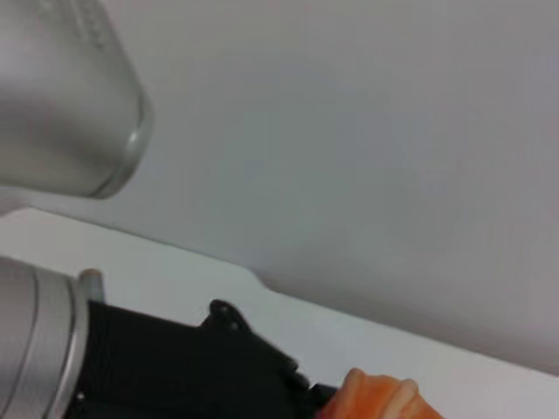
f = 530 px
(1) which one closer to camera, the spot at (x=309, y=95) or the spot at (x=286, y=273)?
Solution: The spot at (x=309, y=95)
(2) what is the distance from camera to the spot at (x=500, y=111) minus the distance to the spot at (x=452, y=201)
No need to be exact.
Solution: About -5 centimeters
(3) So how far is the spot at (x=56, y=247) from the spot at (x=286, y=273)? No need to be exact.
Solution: About 30 centimeters
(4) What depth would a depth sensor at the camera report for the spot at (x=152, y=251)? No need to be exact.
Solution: About 64 centimeters
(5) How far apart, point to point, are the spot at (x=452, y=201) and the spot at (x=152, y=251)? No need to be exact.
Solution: About 38 centimeters
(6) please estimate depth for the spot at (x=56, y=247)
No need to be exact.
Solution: About 66 centimeters
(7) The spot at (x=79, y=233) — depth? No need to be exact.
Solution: About 69 centimeters
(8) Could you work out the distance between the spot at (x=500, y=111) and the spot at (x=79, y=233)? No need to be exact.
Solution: About 53 centimeters
